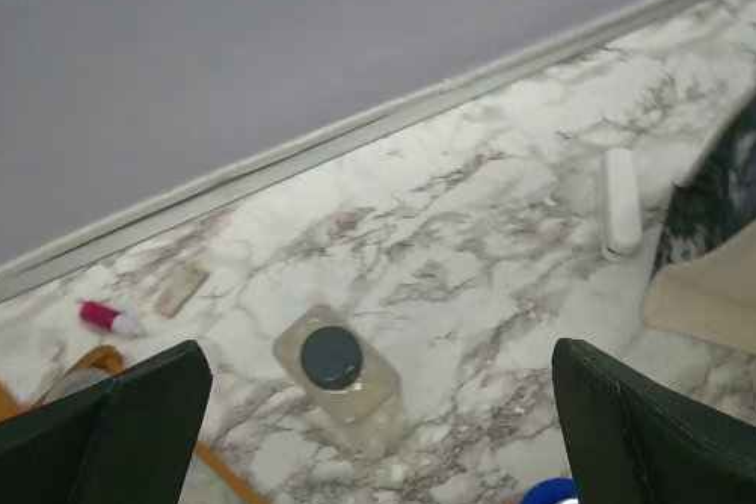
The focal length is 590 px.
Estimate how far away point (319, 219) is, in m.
0.58
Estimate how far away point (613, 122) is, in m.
0.61
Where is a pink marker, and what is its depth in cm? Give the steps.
Position in the image: (95, 313)
Edge pixels: (82, 308), (145, 333)
Size in the image = √((145 − 82)² + (333 − 308)²) = 68 px
Real size ≈ 6.0 cm
Distance = focal length × real size / size in the image = 590 × 6.0 / 68 = 52.1 cm
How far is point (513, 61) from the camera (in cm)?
64.9
